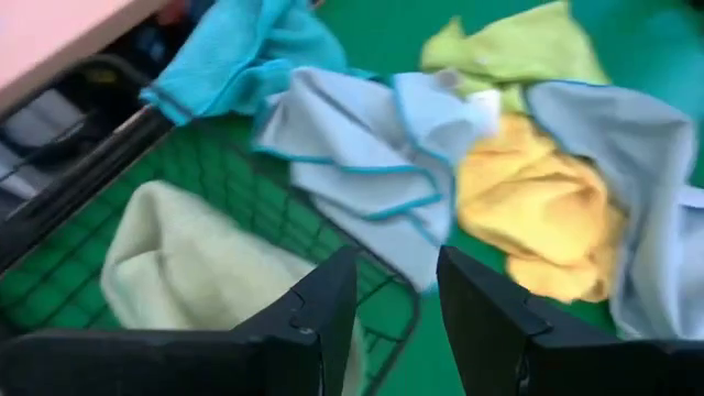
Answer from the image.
the yellow towel at (536, 209) est. width:
12.8 cm
the cloth at (194, 275)-the yellow towel at (536, 209) closer to camera:
the cloth
straight-line distance the cloth at (194, 275) to the yellow towel at (536, 209):
32.0 cm
the yellow towel at (536, 209) maximum length:
18.7 cm
